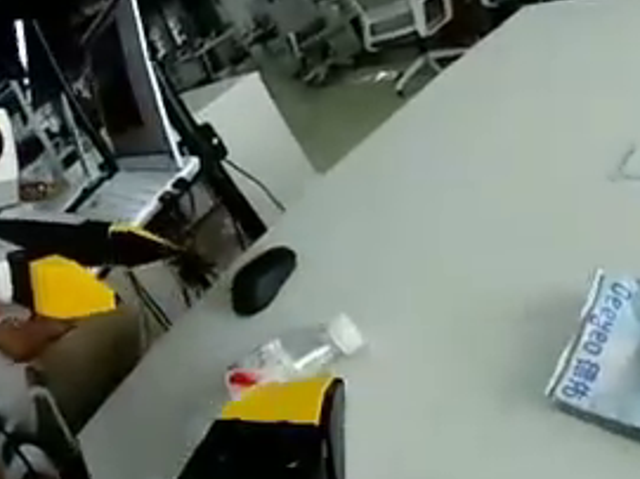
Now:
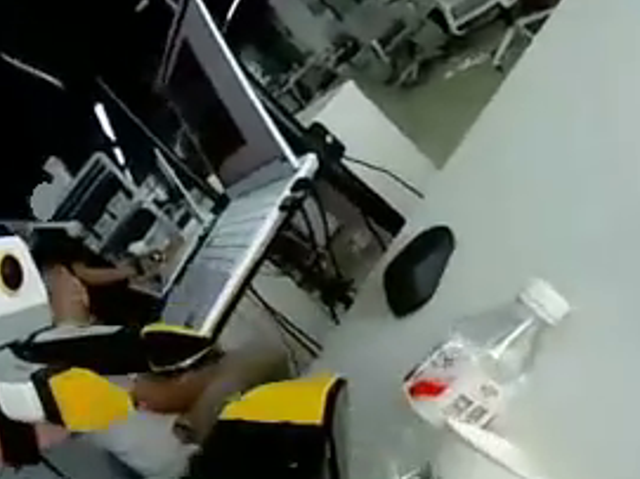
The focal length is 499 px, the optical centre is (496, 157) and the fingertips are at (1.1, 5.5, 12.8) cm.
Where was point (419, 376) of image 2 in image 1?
[239, 368]
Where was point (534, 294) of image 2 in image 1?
[337, 326]
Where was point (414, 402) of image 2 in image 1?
[231, 388]
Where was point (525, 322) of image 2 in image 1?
[325, 347]
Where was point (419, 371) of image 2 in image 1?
[240, 365]
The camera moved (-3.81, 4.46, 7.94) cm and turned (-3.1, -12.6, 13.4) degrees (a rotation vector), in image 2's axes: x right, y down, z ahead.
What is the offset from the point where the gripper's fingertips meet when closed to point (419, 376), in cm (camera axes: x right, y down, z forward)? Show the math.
Match in image 1: (239, 368)
Lens distortion: too large to triangulate
Estimated depth ≈ 29.2 cm
Right of the camera ≈ -4.9 cm
Down from the camera ≈ 13.9 cm
From the fingertips = (right, down, depth) − fingertips = (-4.9, 13.9, 29.2) − (1.1, 5.5, 12.8) = (-6.0, 8.4, 16.4) cm
If I closed now, would that point be between the fingertips? no
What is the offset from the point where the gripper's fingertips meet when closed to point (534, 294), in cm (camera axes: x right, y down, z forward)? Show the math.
Match in image 1: (337, 326)
Lens distortion: too large to triangulate
Estimated depth ≈ 30.4 cm
Right of the camera ≈ 2.4 cm
Down from the camera ≈ 8.6 cm
From the fingertips = (right, down, depth) − fingertips = (2.4, 8.6, 30.4) − (1.1, 5.5, 12.8) = (1.3, 3.1, 17.6) cm
If I closed now, would that point be between the fingertips? no
